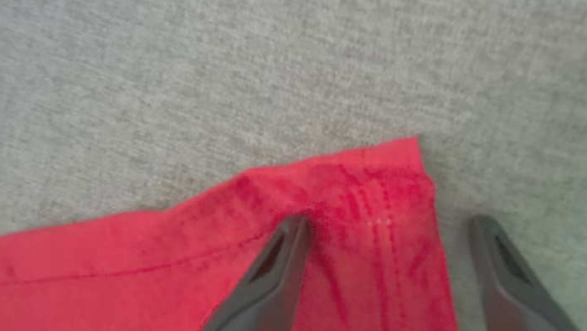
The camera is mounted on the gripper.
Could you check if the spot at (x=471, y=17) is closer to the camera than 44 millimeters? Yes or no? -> no
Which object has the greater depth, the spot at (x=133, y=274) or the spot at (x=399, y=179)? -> the spot at (x=133, y=274)
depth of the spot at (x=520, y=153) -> ~82 millimeters
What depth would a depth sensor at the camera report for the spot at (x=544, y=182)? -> ~80 millimeters
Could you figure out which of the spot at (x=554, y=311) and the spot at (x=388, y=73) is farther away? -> the spot at (x=388, y=73)
